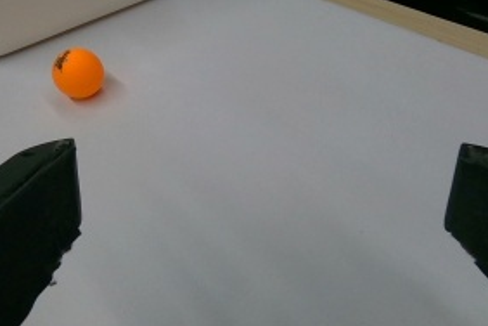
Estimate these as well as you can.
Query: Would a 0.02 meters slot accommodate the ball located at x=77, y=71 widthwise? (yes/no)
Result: no
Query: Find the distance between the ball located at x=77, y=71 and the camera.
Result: 0.292 meters from the camera.
